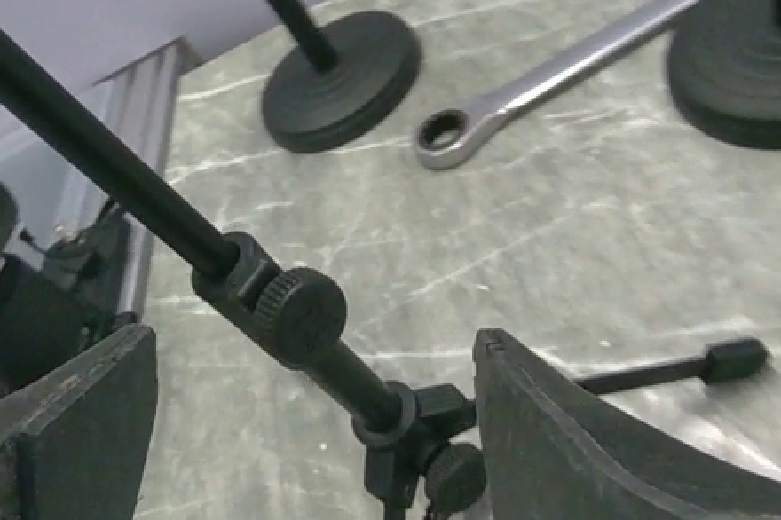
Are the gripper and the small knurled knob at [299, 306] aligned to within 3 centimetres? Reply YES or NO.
YES.

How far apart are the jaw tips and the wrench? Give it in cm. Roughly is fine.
28 centimetres.

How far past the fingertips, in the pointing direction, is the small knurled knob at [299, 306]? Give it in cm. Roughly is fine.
2 centimetres.

